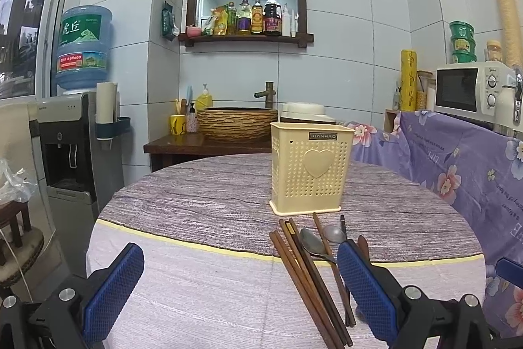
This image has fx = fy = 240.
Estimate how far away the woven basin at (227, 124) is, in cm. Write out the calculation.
Physical size ≈ 13.4 cm
Opposite edges: (237, 108), (237, 139)
Apparent size = 139 − 108 = 31 px
Distance from the camera = focal length × physical size / apparent size = 240 × 13.4 / 31 = 103.7 cm
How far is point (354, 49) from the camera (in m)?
1.186
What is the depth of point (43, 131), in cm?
79.9
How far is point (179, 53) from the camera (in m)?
1.298
